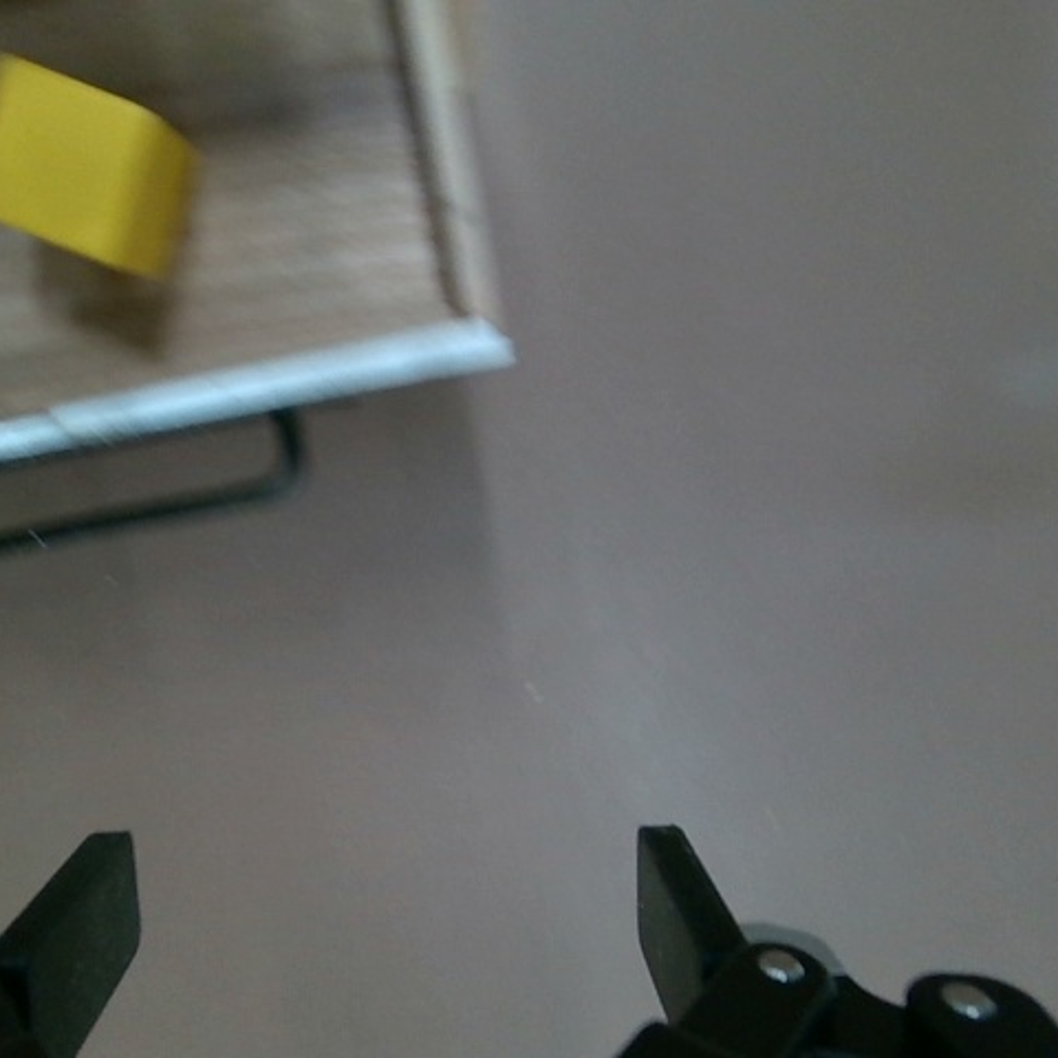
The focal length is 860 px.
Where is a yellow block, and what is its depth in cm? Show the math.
Position in the image: (73, 164)
Endpoints: (52, 240), (109, 95)
Size in pixels = sqrt((109 - 52)^2 + (240 - 95)^2) = 156 px
Physical size: about 4.9 cm
Distance from the camera = focal length * physical size / size in pixels = 860 * 4.9 / 156 = 27.0 cm
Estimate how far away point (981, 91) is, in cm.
41.6
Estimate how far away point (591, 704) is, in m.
0.466
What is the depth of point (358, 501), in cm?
45.2
